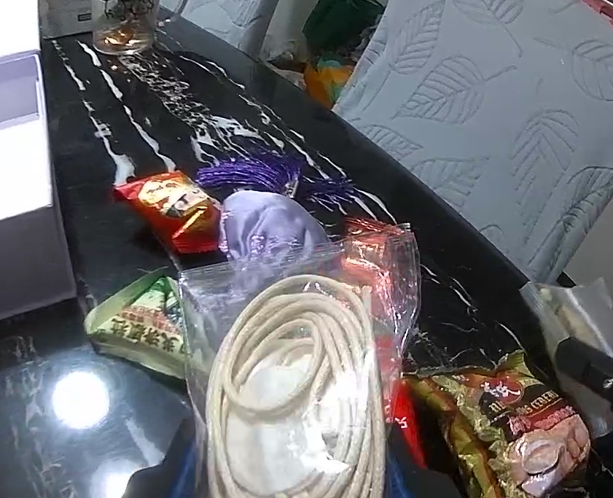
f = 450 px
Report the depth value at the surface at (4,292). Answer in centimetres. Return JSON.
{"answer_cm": 17.6}
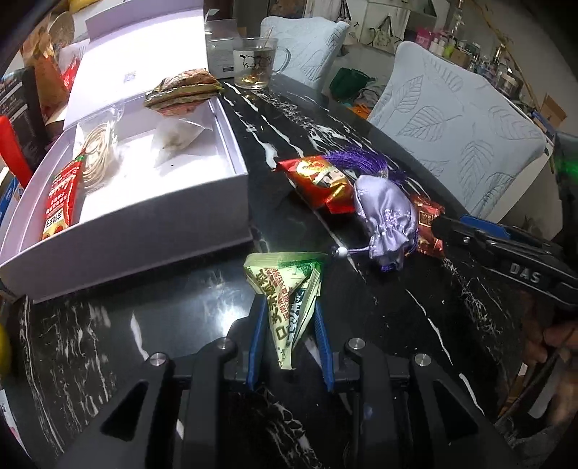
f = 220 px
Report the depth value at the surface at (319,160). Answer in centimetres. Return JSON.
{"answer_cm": 16.4}
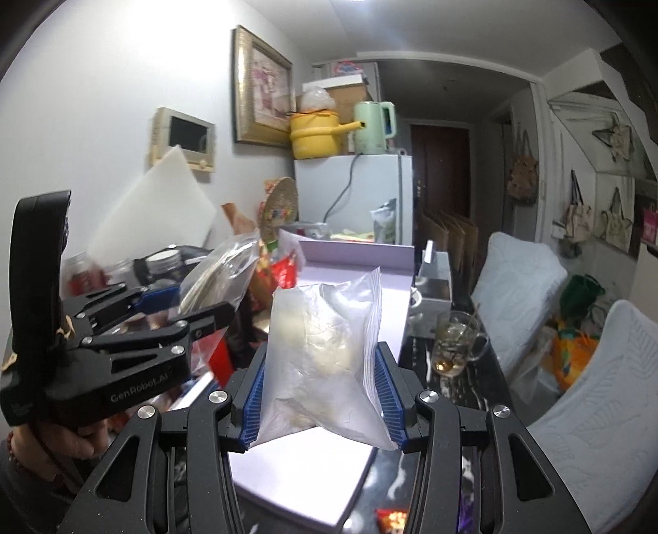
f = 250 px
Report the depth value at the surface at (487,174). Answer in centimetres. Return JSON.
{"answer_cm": 261.4}
